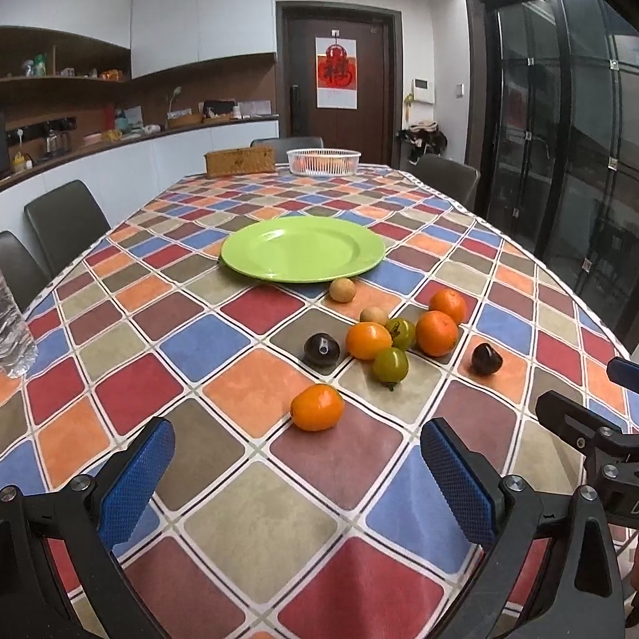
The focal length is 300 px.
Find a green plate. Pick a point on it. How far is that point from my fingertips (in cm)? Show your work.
Where the fingertips would meet: at (297, 412), depth ≈ 13.1 cm
Green plate: at (297, 249), depth ≈ 41.5 cm
Forward = object depth - fingertip depth = 41.5 - 13.1 = 28.4 cm
Right of the fingertips ≈ -0.1 cm
Down from the fingertips ≈ -15.4 cm
Total distance = sqrt(forward^2 + right^2 + down^2) = sqrt(28.4^2 + (-0.1)^2 + (-15.4)^2) = 32.3 cm
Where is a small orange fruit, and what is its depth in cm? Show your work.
Pixel: (316, 409)
Opposite edges: (297, 425), (338, 392)
Span in the image = sqrt((338 - 297)^2 + (425 - 392)^2) = 53 px
Real span ≈ 3.5 cm
Distance from the camera = focal length * real span / span in the image = 300 * 3.5 / 53 = 19.8 cm
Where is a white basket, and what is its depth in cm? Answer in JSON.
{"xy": [313, 162], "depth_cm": 89.8}
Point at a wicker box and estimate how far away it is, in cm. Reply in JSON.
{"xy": [256, 158], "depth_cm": 95.0}
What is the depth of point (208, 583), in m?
0.118
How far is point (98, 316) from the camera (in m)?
0.317
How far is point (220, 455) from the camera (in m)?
0.185
